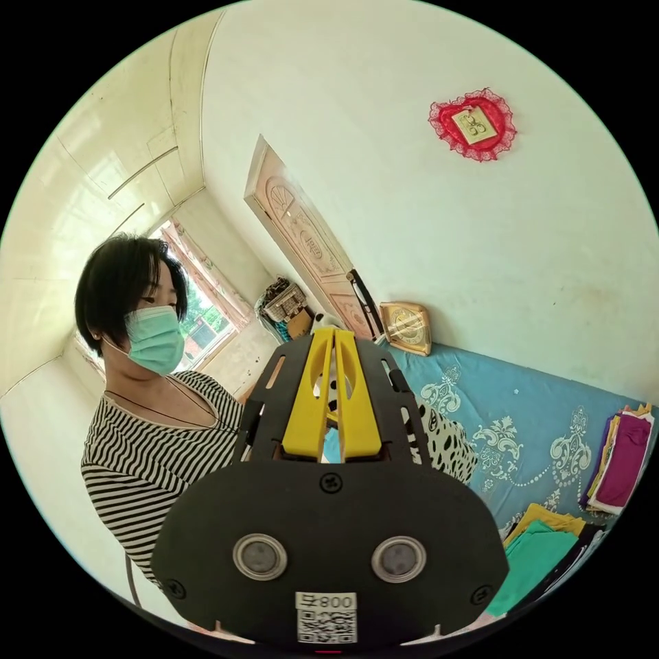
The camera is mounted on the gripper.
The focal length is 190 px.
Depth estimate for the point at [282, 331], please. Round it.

296 cm

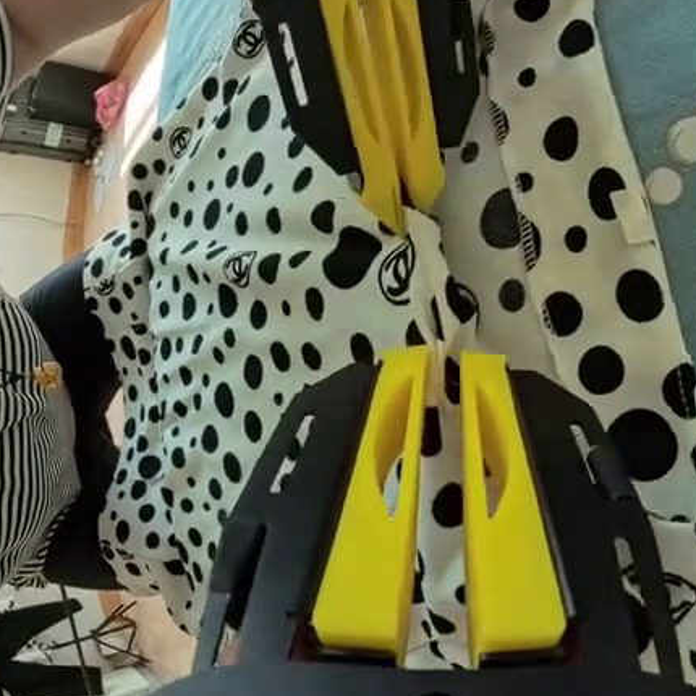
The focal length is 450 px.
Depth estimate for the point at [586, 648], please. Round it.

5 cm

